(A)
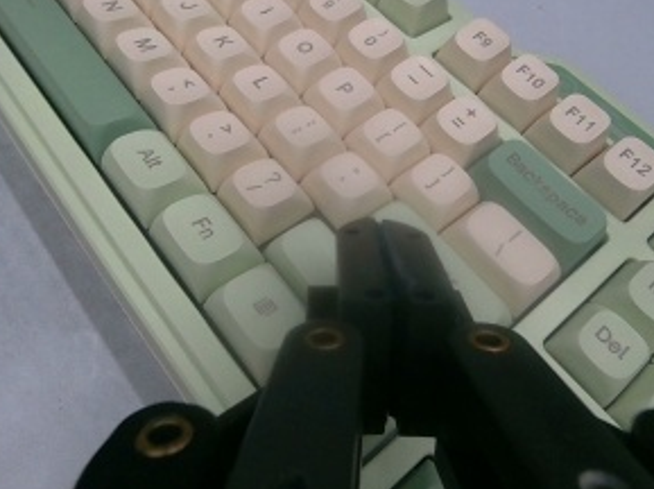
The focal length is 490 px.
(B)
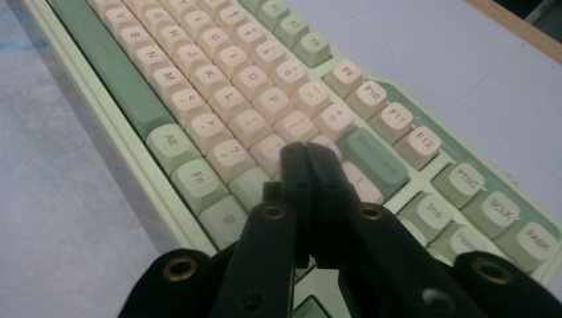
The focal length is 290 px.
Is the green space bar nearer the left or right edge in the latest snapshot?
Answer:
Left
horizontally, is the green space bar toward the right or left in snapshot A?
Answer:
Left
